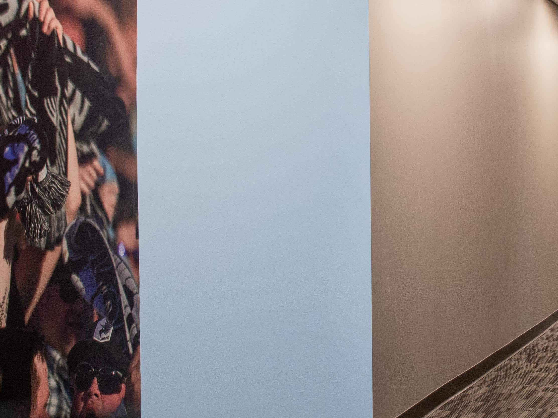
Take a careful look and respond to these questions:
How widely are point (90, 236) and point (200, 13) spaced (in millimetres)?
733

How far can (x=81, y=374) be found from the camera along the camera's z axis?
2.41 meters

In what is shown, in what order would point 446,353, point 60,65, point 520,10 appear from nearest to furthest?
point 60,65 < point 446,353 < point 520,10

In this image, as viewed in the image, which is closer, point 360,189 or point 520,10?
point 360,189

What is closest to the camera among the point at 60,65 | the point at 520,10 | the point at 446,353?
the point at 60,65

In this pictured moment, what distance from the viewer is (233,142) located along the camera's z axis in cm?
267

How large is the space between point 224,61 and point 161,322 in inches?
31.1

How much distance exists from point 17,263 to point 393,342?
2.33 meters

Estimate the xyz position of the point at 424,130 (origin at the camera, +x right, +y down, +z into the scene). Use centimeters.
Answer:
(74, -40, 444)

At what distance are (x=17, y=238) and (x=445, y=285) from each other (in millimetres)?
3022

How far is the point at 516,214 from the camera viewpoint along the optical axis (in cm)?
608

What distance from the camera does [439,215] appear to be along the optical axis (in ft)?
15.3

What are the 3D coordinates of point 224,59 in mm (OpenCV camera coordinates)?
(-161, -450, 2653)

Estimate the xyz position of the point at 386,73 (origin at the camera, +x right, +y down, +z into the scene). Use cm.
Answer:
(50, -63, 403)

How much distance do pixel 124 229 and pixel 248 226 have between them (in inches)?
15.1

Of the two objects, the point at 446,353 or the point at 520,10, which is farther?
the point at 520,10

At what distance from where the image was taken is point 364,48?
111 inches

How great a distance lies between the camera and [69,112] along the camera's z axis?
2345mm

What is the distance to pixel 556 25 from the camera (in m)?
7.45

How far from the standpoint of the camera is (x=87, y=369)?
7.96 feet

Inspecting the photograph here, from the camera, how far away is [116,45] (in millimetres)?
2491

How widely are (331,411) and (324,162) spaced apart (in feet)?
2.58
